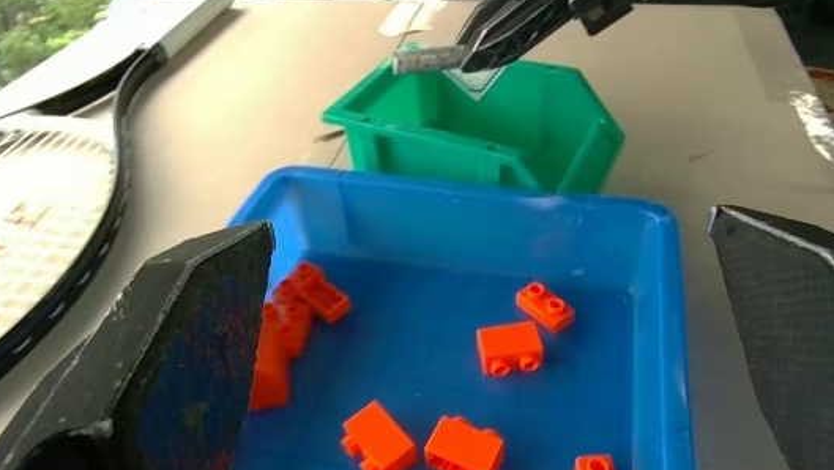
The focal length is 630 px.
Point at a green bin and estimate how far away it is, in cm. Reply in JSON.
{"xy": [539, 131], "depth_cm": 43.8}
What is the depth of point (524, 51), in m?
0.339
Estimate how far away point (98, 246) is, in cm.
39.3
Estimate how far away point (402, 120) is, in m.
0.449
